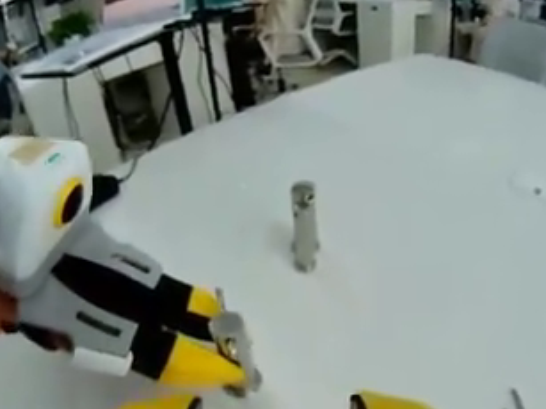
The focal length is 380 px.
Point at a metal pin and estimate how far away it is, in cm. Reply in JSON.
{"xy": [306, 240], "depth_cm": 30.4}
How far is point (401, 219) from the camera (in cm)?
35.7
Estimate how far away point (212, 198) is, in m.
0.42
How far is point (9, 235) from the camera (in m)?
0.14
